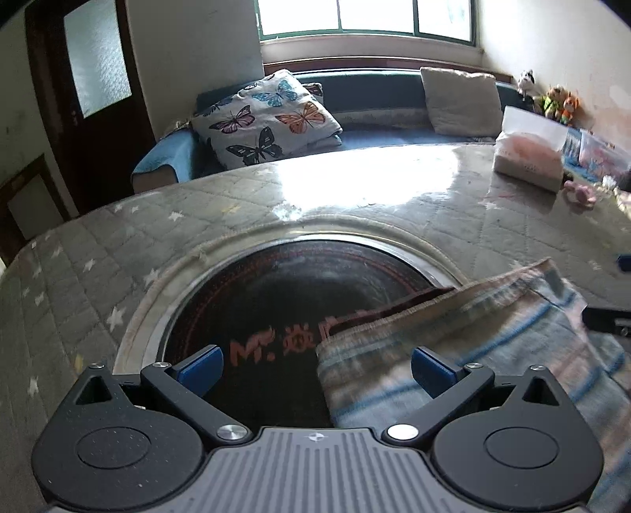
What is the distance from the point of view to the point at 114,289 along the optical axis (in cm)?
25.2

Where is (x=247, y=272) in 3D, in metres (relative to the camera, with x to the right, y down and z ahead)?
(-0.063, -0.004, 0.258)

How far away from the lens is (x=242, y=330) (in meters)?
0.21

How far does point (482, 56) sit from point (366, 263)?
3.02 metres

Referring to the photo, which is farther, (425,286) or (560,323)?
(425,286)

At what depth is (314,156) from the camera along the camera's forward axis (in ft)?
1.43

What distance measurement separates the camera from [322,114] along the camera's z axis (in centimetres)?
127.5

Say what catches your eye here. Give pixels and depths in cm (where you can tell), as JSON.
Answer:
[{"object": "dark door", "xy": [90, 99]}, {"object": "quilted table", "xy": [118, 252], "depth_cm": 30.0}, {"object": "round black heater plate", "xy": [276, 300], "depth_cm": 23.3}, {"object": "folded garment", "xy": [473, 339], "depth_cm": 15.9}, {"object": "blue sofa", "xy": [379, 133], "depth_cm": 147.4}, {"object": "beige cushion", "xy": [461, 100], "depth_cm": 140.7}]

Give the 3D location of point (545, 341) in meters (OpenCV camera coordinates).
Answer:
(0.146, 0.042, 0.142)

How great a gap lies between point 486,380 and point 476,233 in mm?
232

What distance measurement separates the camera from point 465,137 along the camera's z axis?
148.4 centimetres

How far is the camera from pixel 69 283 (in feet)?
0.88

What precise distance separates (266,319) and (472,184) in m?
0.32

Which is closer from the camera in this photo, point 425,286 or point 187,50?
point 425,286

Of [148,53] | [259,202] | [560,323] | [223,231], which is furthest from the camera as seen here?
[148,53]

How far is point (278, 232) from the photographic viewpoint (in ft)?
0.97

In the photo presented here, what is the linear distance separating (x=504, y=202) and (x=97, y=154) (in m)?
2.39

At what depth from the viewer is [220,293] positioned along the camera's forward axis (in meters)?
0.24
